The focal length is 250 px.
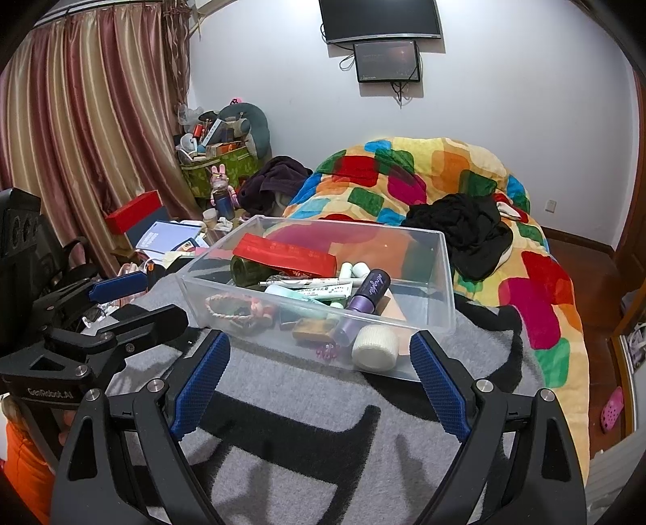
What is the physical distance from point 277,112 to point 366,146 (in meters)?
1.19

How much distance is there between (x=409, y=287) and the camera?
29.9 centimetres

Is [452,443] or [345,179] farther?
[345,179]

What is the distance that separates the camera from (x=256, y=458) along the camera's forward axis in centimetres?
14.2

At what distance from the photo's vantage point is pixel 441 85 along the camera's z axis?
3.564 feet

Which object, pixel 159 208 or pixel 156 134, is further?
pixel 156 134

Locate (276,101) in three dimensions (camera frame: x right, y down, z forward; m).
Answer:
(-0.310, -1.252, 1.556)

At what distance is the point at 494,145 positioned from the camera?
117.1cm

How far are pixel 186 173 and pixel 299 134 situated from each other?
3.110 feet

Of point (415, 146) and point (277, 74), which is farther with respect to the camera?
point (277, 74)

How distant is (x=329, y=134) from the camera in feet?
5.27

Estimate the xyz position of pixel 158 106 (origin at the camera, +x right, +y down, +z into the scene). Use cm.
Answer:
(-126.3, -128.5, 136.3)

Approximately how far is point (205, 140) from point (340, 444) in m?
2.03

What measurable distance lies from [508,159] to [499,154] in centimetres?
7.4

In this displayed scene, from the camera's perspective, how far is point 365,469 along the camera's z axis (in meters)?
0.13

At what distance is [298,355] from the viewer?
0.741ft

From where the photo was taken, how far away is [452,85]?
1.05 m

